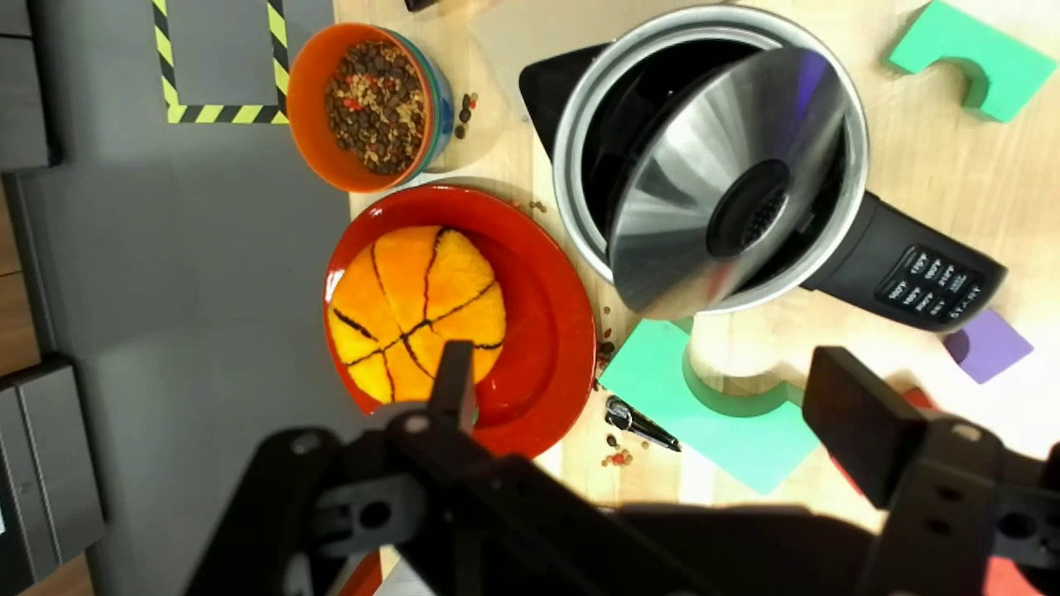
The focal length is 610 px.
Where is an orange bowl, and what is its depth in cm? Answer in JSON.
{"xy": [314, 108], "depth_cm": 47.6}
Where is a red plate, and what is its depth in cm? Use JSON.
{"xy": [546, 332], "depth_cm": 50.6}
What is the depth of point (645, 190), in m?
0.182
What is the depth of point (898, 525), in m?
0.083
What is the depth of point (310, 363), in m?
1.856
